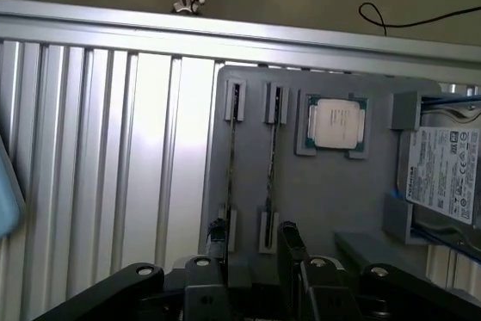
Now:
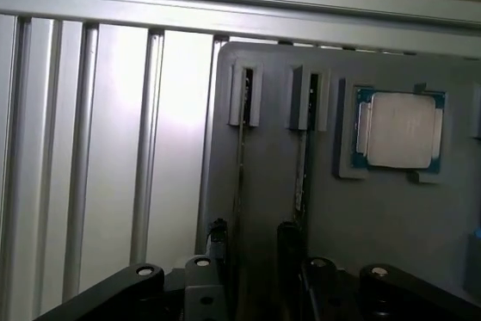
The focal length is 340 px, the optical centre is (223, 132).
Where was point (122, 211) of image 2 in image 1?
[153, 178]
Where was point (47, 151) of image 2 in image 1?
[103, 137]
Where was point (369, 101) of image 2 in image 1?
[316, 104]
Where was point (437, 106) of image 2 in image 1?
[361, 107]
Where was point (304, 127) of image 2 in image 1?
[272, 121]
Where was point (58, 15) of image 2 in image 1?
[110, 47]
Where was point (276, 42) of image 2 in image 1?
[256, 65]
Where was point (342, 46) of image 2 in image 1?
[301, 68]
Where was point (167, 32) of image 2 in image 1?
[183, 58]
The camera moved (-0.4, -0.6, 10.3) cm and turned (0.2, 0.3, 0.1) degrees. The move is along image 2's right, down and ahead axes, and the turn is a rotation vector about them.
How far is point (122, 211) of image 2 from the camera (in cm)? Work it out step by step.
In image 1: (153, 178)
Lens distortion: small
Corrected for the turn = (153, 178) rotated by (-0.2, -0.3, -0.1) degrees = (151, 179)
Parallax in y = 179 - 211 = -32 px
Pixels from centre = 179 - 132 = 47 px
Depth = (focal length · move down - pixels from centre · move ahead) / parallax = (340 · (-0.6) - 47 · 10.3) / (-32) = (-204 - 484.1) / (-32) = -688.1 / (-32) = 21.5 cm
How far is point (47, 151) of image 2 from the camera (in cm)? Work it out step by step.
In image 1: (103, 137)
Lens distortion: small
Corrected for the turn = (103, 137) rotated by (-0.2, -0.3, -0.1) degrees = (101, 138)
Parallax in x = 101 - 47 = 54 px
Pixels from centre = 101 - 223 = -122 px
Depth = (focal length · move right - pixels from centre · move ahead) / parallax = (340 · (-0.4) - (-122) · 10.3) / 54 = (-136 - (-1256.6)) / 54 = 1120.6 / 54 = 20.8 cm
